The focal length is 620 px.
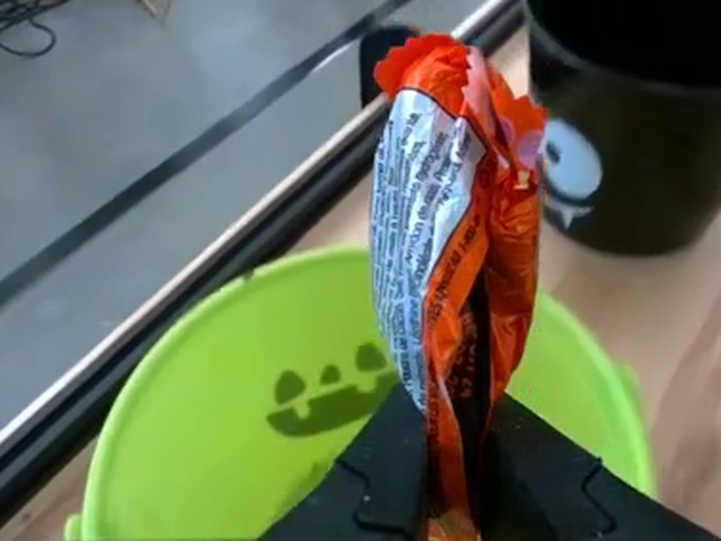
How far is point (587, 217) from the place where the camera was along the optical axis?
329 mm

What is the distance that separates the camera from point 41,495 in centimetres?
28.1

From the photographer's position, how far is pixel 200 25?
7.352 ft

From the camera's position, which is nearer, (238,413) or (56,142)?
(238,413)

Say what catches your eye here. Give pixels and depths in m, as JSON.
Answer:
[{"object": "green cup", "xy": [200, 432], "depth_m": 0.208}, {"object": "orange crinkly candy packet", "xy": [451, 242], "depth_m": 0.081}]

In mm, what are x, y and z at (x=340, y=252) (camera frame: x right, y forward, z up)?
(-6, 206, 6)

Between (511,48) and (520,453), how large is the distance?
0.45 m

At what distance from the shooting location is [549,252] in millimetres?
348

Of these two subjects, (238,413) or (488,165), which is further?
(238,413)

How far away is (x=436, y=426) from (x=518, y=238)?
28 mm

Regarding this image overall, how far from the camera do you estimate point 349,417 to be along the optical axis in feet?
0.86

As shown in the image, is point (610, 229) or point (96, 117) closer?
point (610, 229)

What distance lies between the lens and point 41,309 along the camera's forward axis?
146.2 cm

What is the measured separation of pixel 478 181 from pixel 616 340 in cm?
25.7

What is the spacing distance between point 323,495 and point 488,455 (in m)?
0.03

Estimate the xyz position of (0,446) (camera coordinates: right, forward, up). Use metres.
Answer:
(-0.161, 0.282, -0.079)

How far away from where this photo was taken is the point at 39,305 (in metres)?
1.47

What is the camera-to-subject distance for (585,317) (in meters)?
0.32
